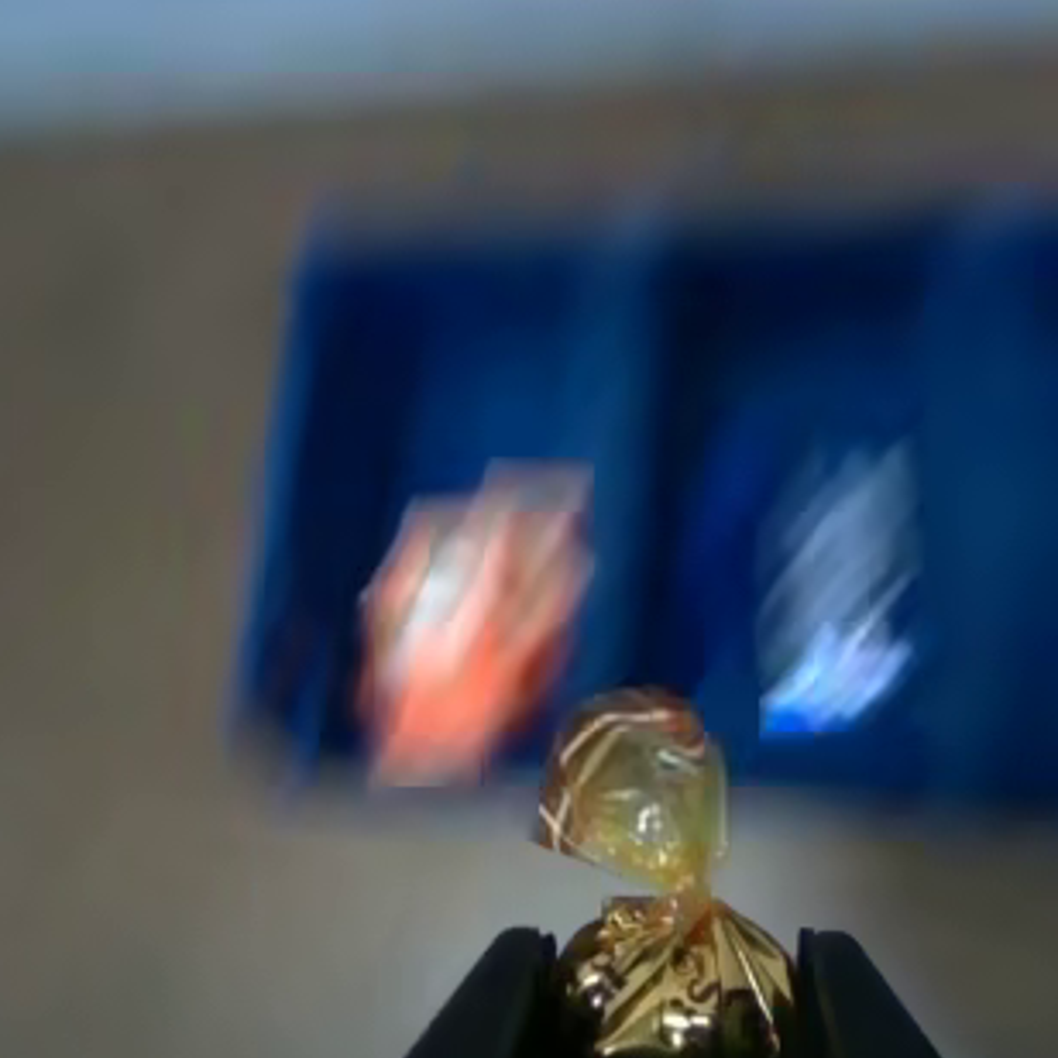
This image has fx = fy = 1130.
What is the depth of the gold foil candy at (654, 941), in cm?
8.6
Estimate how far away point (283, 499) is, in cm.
30.4
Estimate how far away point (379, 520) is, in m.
0.34
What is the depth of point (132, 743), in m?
0.38
